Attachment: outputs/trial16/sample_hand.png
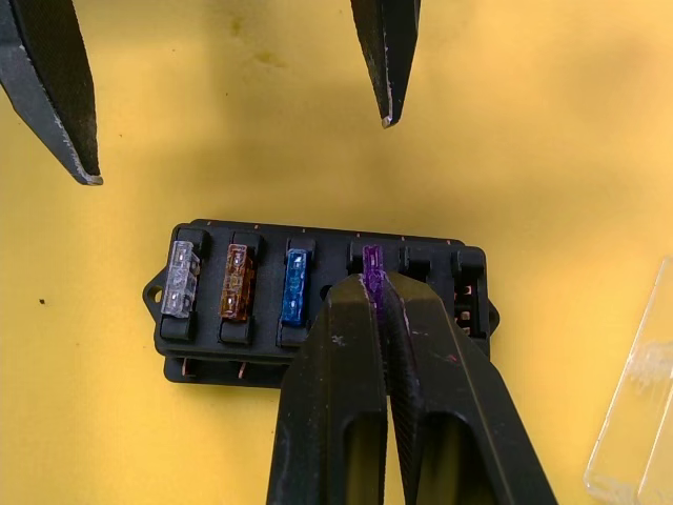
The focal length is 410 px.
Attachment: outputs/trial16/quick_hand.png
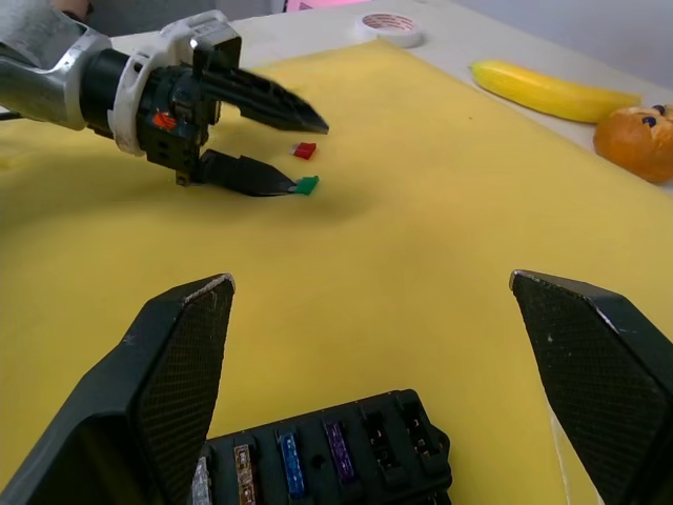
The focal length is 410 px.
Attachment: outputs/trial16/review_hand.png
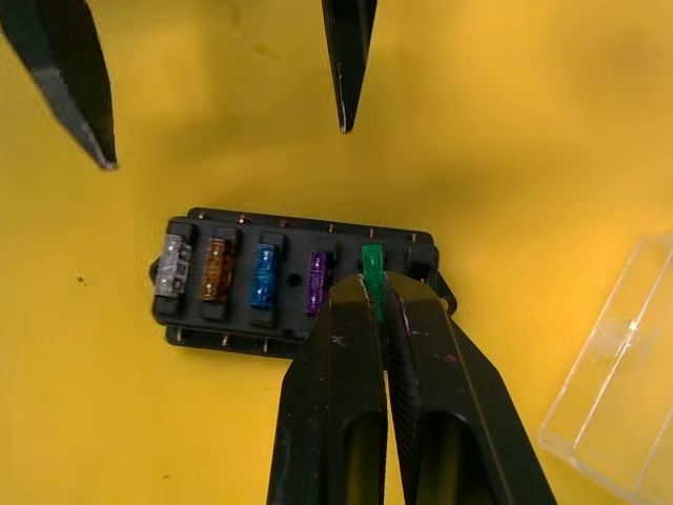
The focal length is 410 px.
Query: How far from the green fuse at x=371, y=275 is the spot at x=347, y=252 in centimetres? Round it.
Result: 5 cm
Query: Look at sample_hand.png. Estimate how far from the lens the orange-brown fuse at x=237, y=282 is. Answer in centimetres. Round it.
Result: 11 cm
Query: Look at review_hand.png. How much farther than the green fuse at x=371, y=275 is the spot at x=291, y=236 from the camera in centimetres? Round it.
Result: 5 cm
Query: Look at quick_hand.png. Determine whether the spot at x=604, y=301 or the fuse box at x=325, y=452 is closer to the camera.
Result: The spot at x=604, y=301
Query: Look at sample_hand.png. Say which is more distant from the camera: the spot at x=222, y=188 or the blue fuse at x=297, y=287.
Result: The spot at x=222, y=188
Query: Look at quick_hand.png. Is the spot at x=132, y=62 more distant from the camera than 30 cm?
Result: No
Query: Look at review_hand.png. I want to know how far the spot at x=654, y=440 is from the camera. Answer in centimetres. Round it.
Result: 15 cm
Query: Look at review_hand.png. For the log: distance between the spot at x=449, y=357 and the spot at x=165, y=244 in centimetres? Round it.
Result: 11 cm
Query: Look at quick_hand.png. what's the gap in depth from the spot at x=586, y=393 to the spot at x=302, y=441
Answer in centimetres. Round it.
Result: 7 cm
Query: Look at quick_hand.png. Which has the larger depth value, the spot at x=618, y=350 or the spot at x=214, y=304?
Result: The spot at x=214, y=304
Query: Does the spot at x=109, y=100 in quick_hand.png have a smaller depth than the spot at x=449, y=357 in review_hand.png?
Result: No
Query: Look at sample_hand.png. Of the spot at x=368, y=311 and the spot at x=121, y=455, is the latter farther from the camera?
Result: Yes
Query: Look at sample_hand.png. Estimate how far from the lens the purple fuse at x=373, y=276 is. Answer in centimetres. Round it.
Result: 10 cm
